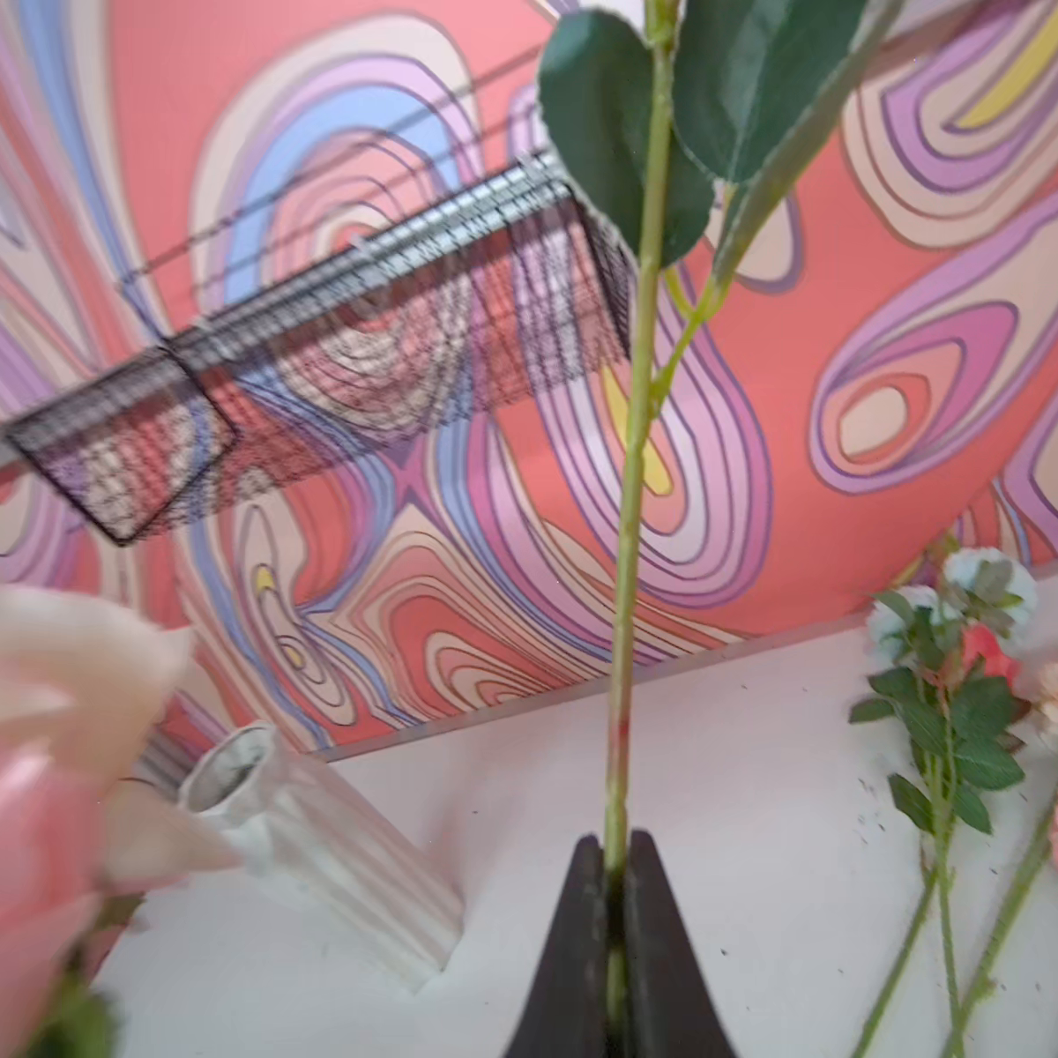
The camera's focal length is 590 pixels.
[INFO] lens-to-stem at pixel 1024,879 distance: 37.4 centimetres.
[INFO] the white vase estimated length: 24.6 centimetres.
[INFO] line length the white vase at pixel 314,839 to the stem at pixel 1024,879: 46.2 centimetres.
